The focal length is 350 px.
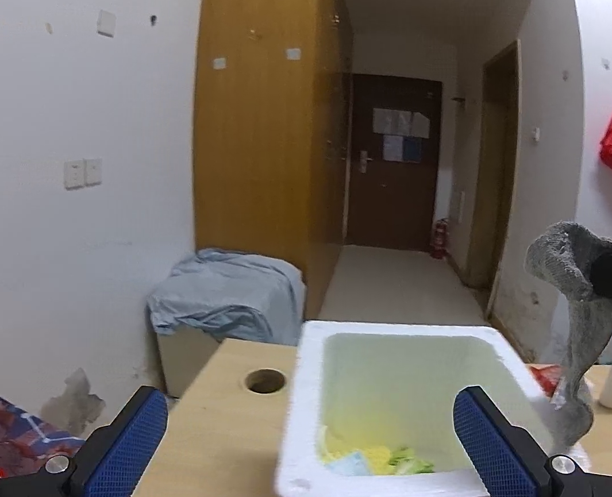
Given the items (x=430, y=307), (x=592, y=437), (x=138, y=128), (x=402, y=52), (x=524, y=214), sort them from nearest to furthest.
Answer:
(x=592, y=437) → (x=138, y=128) → (x=524, y=214) → (x=430, y=307) → (x=402, y=52)

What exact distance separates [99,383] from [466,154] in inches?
137.53

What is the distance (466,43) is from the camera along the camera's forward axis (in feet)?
9.860

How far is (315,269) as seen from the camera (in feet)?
6.570

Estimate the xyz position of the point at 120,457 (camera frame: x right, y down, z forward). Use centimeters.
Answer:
(-4.9, 5.3, 7.1)

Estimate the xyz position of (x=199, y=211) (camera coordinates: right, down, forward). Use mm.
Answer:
(-535, -195, 1731)

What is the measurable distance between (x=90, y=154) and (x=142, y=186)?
0.324 metres

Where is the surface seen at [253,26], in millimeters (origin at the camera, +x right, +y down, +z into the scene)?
(-252, -1077, 1453)

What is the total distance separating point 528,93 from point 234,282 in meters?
2.075

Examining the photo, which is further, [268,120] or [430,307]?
[430,307]

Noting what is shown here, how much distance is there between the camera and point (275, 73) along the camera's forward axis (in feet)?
4.914

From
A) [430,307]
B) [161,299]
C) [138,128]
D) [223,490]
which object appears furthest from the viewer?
[430,307]

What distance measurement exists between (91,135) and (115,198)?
0.256 meters

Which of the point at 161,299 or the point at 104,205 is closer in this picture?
the point at 104,205

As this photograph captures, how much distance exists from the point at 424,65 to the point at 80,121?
379.3cm

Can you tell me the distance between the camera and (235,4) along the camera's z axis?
1.432 meters

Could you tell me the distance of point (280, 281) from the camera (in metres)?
1.520

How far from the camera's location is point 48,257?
2.701 feet

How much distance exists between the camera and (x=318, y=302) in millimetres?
2175

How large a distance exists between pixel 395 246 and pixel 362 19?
265.2 cm

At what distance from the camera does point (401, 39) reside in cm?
353.0

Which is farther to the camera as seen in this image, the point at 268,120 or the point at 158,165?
the point at 268,120

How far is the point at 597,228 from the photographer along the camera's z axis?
1.275 meters
